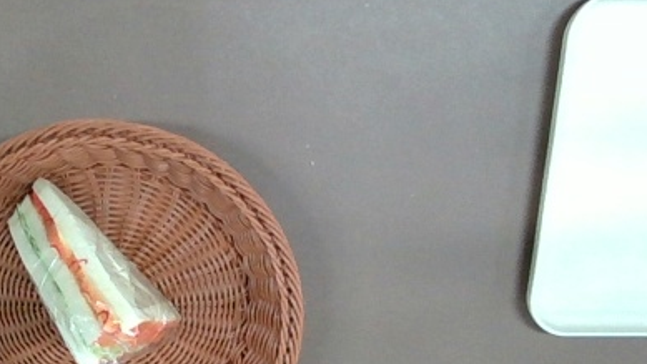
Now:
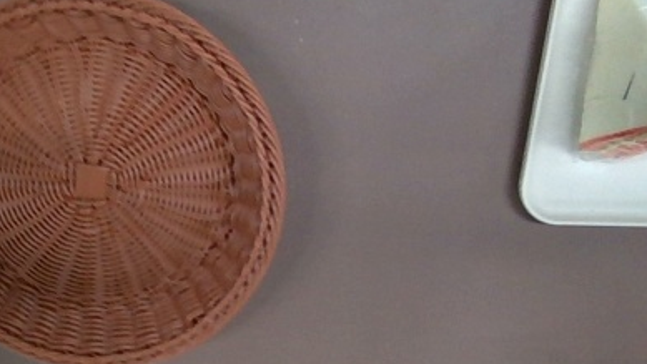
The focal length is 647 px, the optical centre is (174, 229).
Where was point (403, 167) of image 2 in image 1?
[414, 281]
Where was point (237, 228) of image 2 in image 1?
[253, 347]
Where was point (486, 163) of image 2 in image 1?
[494, 277]
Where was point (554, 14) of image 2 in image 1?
[553, 137]
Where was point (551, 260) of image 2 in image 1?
out of view
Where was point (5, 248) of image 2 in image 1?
out of view
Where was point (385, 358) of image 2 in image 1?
out of view
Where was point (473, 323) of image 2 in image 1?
out of view
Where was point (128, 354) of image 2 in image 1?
out of view
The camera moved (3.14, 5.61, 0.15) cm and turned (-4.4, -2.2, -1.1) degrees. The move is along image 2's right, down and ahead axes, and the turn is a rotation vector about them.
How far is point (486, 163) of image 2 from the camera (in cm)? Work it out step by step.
Match in image 1: (494, 277)
Lens distortion: small
Without the rotation = (494, 277) rotated by (4.4, 2.2, 1.1) degrees = (524, 234)
Parallax in y = 234 − 163 = 71 px
Pixels from centre = 234 − 229 = 5 px
Depth = (focal length × move down − pixels from centre × move ahead) / parallax = (647 × 5.61 − 5 × 0.15) / 71 = (3629.67 − 0.75) / 71 = 3628.92 / 71 = 51.1 cm
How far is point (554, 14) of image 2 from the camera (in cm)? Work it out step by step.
Match in image 1: (553, 137)
Lens distortion: small
Without the rotation = (553, 137) rotated by (4.4, 2.2, 1.1) degrees = (595, 91)
Parallax in y = 91 − 14 = 77 px
Pixels from centre = 91 − 229 = -138 px
Depth = (focal length × move down − pixels from centre × move ahead) / parallax = (647 × 5.61 − (-138) × 0.15) / 77 = (3629.67 − (-20.7)) / 77 = 3650.37 / 77 = 47.4 cm
